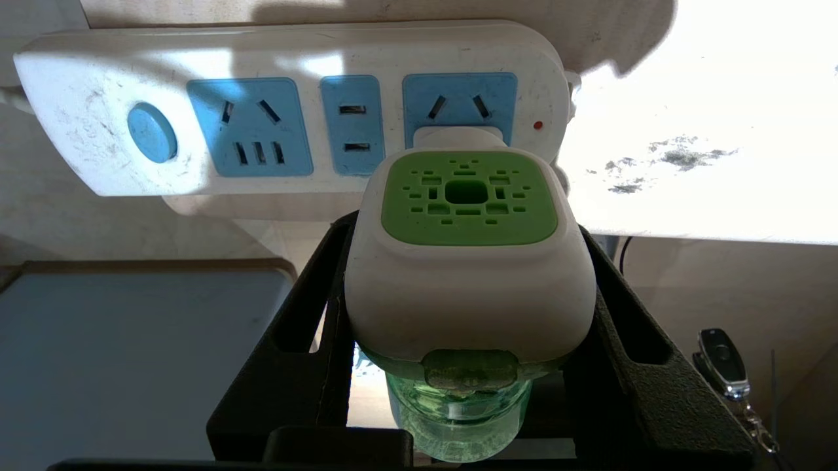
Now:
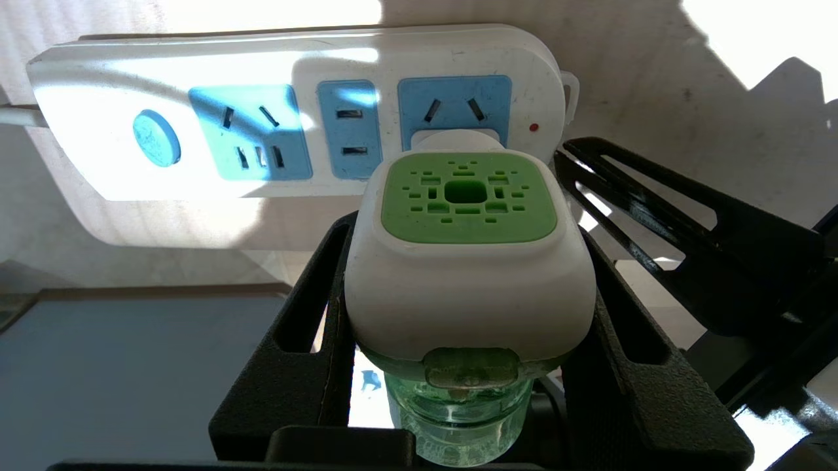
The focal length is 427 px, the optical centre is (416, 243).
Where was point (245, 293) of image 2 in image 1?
[241, 268]
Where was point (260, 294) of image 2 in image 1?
[258, 269]
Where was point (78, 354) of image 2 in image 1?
[69, 328]
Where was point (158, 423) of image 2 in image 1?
[157, 399]
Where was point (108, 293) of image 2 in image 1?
[97, 266]
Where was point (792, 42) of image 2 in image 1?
out of view
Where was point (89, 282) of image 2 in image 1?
[76, 255]
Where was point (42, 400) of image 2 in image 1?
[33, 375]
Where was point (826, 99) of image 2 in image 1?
out of view
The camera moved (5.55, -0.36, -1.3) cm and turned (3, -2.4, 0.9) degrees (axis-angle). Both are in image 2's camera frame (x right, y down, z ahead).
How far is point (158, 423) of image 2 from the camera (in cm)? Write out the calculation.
In image 1: (157, 399)
Lens distortion: small
With the camera's turn undone = (157, 399) rotated by (-3, 2.4, -0.9) degrees = (178, 425)
Parallax in x = 178 - 158 = 20 px
Pixels from centre = 178 - 416 = -238 px
Depth = (focal length * move right - pixels from centre * move ahead) / parallax = (427 * 5.55 - (-238) * (-1.3)) / 20 = (2369.85 - 309.4) / 20 = 2060.45 / 20 = 103.0 cm
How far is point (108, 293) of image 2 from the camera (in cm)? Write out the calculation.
In image 1: (97, 266)
Lens distortion: small
With the camera's turn undone = (97, 266) rotated by (-3, 2.4, -0.9) degrees = (123, 292)
Parallax in x = 123 - 108 = 15 px
Pixels from centre = 123 - 416 = -293 px
Depth = (focal length * move right - pixels from centre * move ahead) / parallax = (427 * 5.55 - (-293) * (-1.3)) / 15 = (2369.85 - 380.9) / 15 = 1988.95 / 15 = 132.6 cm
